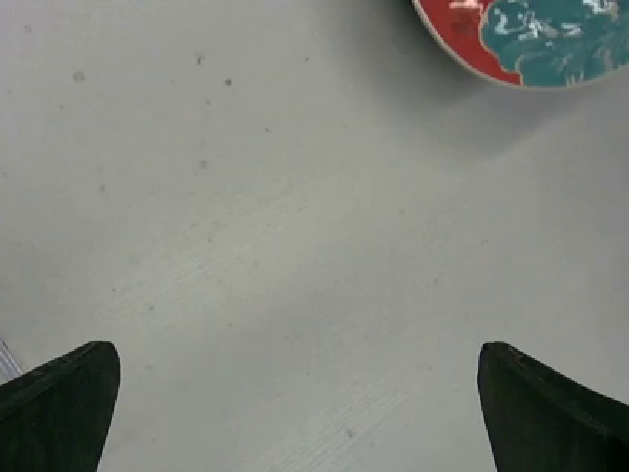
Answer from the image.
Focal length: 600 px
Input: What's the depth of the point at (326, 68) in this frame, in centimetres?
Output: 50.6
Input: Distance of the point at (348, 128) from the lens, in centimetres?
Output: 50.1
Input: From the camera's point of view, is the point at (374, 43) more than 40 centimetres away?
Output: Yes
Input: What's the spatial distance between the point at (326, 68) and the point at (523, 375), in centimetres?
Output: 42.5
